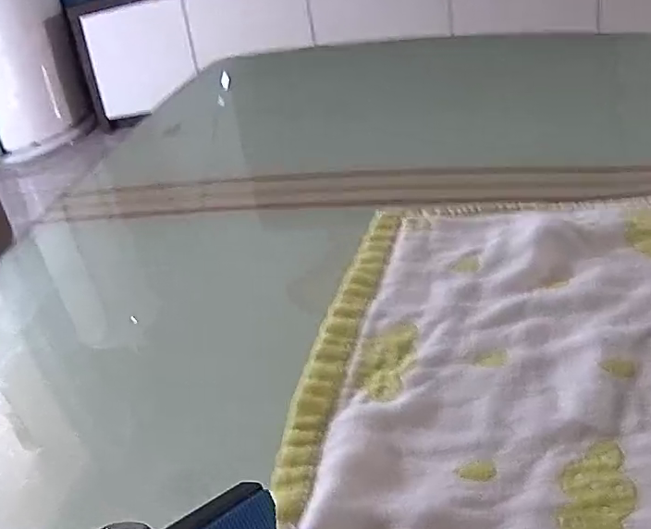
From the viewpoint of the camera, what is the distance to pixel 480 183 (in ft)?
1.17

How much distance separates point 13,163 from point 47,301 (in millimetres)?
2222

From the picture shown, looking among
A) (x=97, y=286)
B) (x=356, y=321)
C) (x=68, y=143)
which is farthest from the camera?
(x=68, y=143)

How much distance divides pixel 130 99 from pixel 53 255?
190.8 cm

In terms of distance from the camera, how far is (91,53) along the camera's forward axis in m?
2.15

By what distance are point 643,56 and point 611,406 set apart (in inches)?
14.57

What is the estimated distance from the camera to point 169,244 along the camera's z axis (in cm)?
38.5

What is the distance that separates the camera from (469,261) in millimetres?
301

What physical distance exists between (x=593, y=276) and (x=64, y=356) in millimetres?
248

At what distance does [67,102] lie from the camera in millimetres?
2315

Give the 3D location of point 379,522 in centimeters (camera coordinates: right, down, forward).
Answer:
(1.4, 7.7, 20.0)

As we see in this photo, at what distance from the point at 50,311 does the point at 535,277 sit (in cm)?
25.5

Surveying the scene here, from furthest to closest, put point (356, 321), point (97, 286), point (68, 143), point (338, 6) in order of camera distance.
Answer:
point (68, 143)
point (338, 6)
point (97, 286)
point (356, 321)

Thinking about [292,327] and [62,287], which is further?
[62,287]

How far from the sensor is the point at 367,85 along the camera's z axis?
53.1 centimetres

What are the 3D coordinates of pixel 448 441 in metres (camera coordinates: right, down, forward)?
(0.039, 0.058, 0.220)

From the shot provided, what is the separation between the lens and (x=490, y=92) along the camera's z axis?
465 mm

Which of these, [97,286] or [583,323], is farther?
[97,286]

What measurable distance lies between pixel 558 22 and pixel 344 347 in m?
1.61

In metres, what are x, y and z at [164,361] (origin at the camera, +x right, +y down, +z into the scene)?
(-0.072, 0.040, 0.297)

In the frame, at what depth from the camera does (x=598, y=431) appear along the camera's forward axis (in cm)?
20.5

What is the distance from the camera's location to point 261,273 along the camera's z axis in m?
0.34
